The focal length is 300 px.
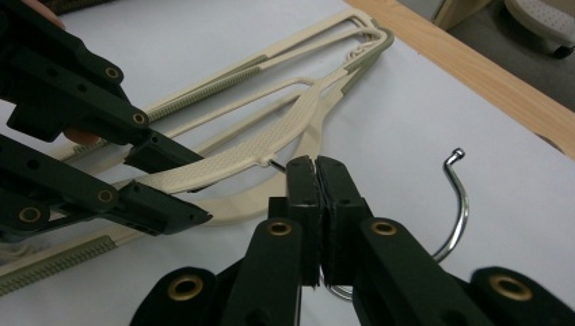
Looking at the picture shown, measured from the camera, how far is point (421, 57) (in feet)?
0.986

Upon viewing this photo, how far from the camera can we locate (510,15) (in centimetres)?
151.2

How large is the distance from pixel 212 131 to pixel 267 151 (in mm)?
124

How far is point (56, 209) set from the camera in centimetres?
9.9

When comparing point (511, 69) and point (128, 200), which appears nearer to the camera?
point (128, 200)

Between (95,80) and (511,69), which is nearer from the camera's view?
(95,80)

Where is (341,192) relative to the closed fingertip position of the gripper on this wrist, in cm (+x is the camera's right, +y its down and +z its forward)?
(0.6, 0.1, -3.2)

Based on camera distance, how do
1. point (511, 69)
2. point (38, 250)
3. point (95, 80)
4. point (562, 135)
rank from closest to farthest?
point (95, 80)
point (38, 250)
point (562, 135)
point (511, 69)

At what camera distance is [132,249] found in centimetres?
17.7

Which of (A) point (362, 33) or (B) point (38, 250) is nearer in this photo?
(B) point (38, 250)

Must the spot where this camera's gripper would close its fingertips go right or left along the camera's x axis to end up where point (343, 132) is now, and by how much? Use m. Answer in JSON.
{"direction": "right", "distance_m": 0.037}

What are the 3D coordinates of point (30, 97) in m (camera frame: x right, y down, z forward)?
(-0.097, -0.025, 0.110)

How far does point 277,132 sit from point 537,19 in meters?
1.761

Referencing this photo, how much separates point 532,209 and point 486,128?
7.6 cm

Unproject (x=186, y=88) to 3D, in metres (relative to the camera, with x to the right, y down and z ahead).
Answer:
(-0.084, -0.061, 0.244)

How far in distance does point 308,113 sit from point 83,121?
0.100 m

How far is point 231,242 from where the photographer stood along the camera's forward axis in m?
0.185

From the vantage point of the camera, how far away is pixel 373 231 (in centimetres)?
6.9

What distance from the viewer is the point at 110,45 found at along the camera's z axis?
269 millimetres

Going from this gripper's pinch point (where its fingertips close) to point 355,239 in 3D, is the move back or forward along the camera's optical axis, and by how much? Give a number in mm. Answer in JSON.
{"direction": "back", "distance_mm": 38}

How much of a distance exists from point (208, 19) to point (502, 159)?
0.302 meters

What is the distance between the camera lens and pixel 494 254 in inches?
7.70

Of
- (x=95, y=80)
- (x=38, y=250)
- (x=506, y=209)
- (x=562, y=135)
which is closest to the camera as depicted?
(x=95, y=80)

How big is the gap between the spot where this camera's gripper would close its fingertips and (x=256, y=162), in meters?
0.022

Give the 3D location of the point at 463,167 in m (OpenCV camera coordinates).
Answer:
(0.139, 0.004, 0.231)

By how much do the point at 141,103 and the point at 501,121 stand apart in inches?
12.19

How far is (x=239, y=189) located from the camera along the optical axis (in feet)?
0.669
